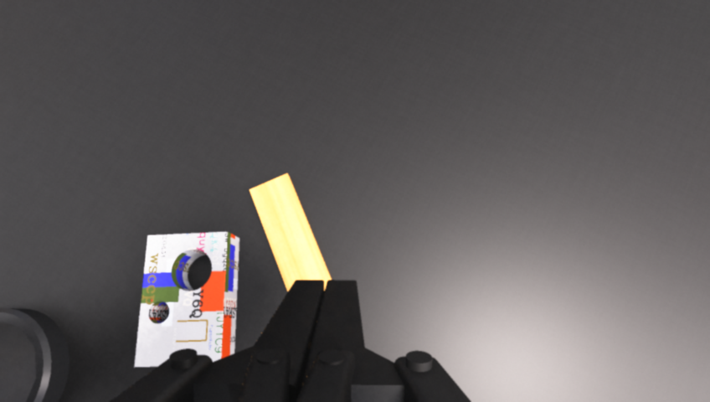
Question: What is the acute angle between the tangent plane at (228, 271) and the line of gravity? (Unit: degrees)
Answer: About 1 degree.

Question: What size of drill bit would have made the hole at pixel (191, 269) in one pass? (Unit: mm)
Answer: About 29mm.

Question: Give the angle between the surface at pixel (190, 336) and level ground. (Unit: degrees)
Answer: About 0 degrees.

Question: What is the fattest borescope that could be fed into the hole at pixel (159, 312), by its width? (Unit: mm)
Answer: About 15mm.

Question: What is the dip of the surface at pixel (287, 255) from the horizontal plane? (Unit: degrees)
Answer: About 0 degrees.

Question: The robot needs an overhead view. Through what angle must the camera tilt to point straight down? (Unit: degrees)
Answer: About 16 degrees.

